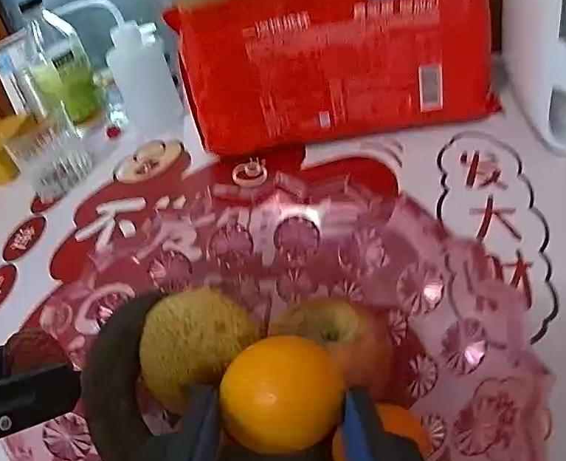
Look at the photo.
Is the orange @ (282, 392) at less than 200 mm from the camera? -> Yep
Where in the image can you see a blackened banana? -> (112, 392)
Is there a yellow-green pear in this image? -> Yep
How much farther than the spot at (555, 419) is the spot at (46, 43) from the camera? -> 258 mm
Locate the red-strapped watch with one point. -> I don't see the red-strapped watch anywhere in the frame.
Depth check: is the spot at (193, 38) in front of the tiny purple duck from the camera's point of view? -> I can't spot any tiny purple duck.
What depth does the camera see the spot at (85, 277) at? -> 262 mm
